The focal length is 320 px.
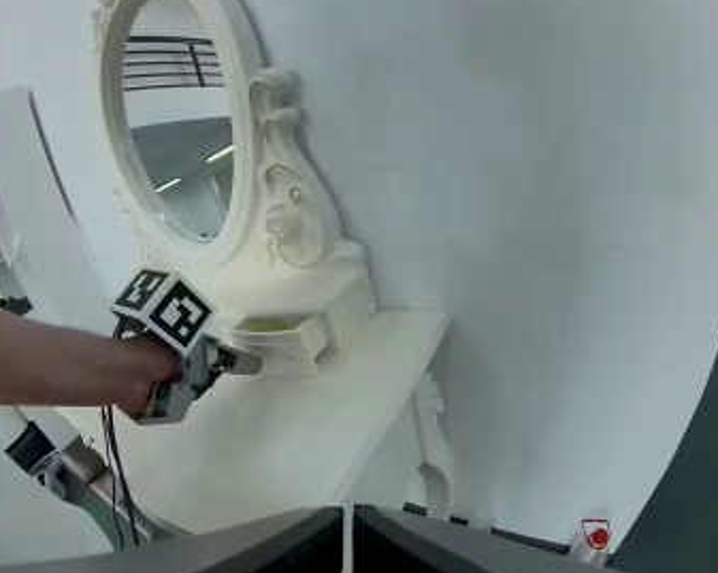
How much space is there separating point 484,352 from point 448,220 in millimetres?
227

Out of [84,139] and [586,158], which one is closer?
[586,158]

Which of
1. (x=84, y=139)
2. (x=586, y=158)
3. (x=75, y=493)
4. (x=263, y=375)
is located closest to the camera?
(x=586, y=158)

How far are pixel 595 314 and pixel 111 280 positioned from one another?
1.650 metres

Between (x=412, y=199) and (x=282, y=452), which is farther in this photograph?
(x=412, y=199)

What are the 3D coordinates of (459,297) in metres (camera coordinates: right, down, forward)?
(0.161, 0.014, 0.510)

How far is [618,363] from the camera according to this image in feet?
1.350

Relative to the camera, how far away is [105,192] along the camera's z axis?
94.5 centimetres

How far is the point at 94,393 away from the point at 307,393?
25.5cm

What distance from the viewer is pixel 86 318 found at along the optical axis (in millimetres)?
1229

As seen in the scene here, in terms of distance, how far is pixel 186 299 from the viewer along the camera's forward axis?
317 mm

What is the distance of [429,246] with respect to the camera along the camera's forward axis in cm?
50.6

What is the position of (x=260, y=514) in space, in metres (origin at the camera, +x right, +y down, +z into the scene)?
(-0.094, 0.211, 0.246)

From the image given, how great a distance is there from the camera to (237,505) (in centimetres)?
26.0

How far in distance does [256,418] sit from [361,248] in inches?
12.58

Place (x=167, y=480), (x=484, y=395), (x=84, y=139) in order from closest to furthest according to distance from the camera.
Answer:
(x=167, y=480) → (x=484, y=395) → (x=84, y=139)

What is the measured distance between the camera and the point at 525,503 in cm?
58.4

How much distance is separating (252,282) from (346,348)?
0.924 feet

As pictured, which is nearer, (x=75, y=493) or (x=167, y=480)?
(x=167, y=480)

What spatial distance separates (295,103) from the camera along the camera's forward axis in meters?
0.513

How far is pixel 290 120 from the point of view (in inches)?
19.79

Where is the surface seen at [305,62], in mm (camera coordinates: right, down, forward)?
(-81, -359, 481)

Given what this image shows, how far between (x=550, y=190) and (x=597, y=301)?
0.169m
